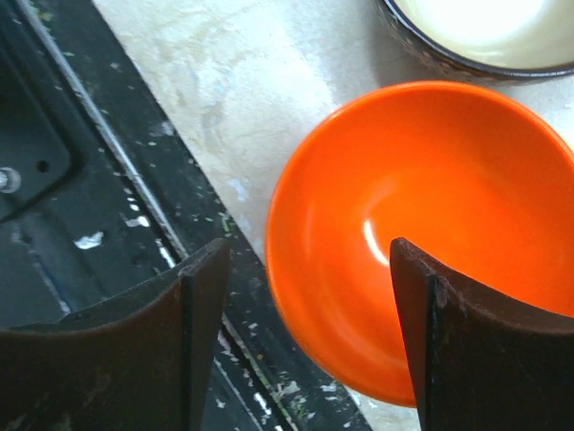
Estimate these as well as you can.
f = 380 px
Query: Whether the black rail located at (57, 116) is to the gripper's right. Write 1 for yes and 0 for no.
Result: 0
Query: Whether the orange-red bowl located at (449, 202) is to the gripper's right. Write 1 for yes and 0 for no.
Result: 1
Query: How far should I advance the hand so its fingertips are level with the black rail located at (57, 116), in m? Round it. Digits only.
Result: 0.07
